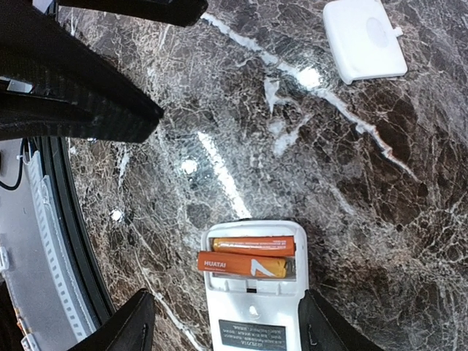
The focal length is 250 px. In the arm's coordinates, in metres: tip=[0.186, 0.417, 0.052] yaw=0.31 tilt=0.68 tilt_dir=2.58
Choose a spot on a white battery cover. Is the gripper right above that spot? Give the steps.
White battery cover: at (364, 40)
Going straight down, the gripper lands at: (249, 285)
Gap right in the image ≈ 0.062 m
Gap up in the image ≈ 0.120 m
Image right, in the arm's axes = (cos(yaw), sin(yaw)) = (cos(0.31), sin(0.31)) = (0.952, 0.305)
Image up, in the arm's axes = (-sin(yaw), cos(yaw)) = (-0.305, 0.952)
Move = gap right × image right + gap up × image up = 0.062 × (0.952, 0.305) + 0.120 × (-0.305, 0.952) = (0.022, 0.133) m
New position = tip + move = (0.186, 0.417) + (0.022, 0.133) = (0.208, 0.550) m
Length of the move = √(0.022² + 0.133²) = 0.135 m
Lined up (within 0.02 m)? 0.135 ≥ 0.02, so no
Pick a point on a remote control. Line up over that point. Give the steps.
Remote control: at (256, 322)
Going straight down, the gripper lands at: (249, 285)
Gap right in the image ≈ 0.004 m
Gap up in the image ≈ -0.019 m
Image right, in the arm's axes = (cos(yaw), sin(yaw)) = (cos(0.31), sin(0.31)) = (0.952, 0.305)
Image up, in the arm's axes = (-sin(yaw), cos(yaw)) = (-0.305, 0.952)
Move = gap right × image right + gap up × image up = 0.004 × (0.952, 0.305) + (-0.019) × (-0.305, 0.952) = (0.010, -0.017) m
New position = tip + move = (0.186, 0.417) + (0.010, -0.017) = (0.196, 0.400) m
Length of the move = √(0.010² + (-0.017)²) = 0.01972 m
Lined up before moving (within 0.02 m)? 0.01972 < 0.02, so yes
